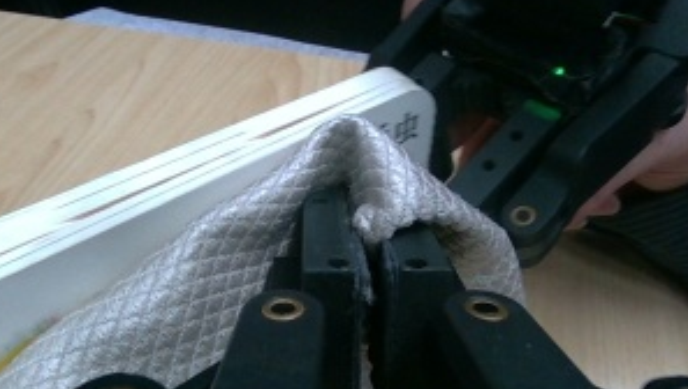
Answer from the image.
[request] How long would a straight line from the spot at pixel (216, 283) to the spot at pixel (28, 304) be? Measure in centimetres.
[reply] They're about 3.1 cm apart.
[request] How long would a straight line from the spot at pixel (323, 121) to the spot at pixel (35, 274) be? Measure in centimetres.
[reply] They're about 5.3 cm apart.
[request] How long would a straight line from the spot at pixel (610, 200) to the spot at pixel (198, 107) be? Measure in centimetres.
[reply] They're about 23.9 cm apart.
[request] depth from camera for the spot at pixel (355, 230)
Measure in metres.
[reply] 0.088 m from the camera.
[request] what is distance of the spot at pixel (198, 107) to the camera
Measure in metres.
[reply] Approximately 0.320 m.
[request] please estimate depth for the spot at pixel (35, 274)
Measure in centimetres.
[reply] Roughly 7.6 cm from the viewpoint.
